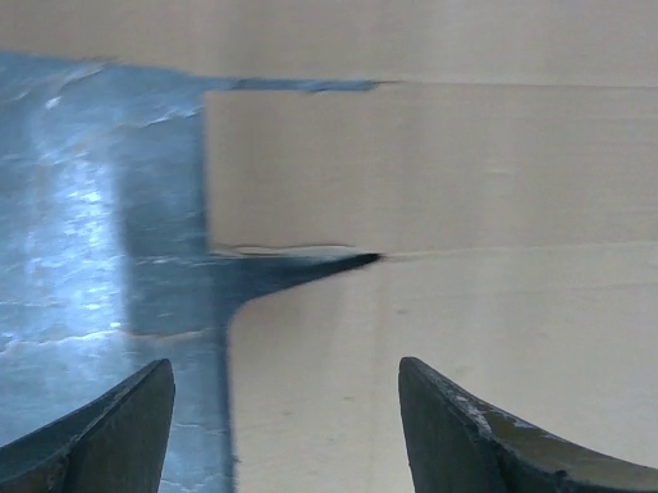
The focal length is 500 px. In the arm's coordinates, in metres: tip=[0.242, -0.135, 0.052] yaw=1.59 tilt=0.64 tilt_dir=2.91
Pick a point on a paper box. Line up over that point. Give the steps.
Paper box: pixel (458, 319)
Where the gripper would land: (260, 331)
Gap right in the picture: about 0.079 m
Gap up in the picture: about 0.000 m
Picture right, in the arm's axes = (cos(yaw), sin(yaw)) = (cos(1.59), sin(1.59)) = (-0.019, 1.000)
Picture up, in the arm's axes = (-sin(yaw), cos(yaw)) = (-1.000, -0.019)
Move = gap right * picture right + gap up * picture up = 0.079 * (-0.019, 1.000) + 0.000 * (-1.000, -0.019) = (-0.002, 0.079) m
New position = tip + move = (0.242, -0.135) + (-0.002, 0.079) = (0.240, -0.056) m
Length of the move = sqrt((-0.002)^2 + 0.079^2) = 0.079 m
Lined up before the move (within 0.02 m)? 0.079 >= 0.02, so no
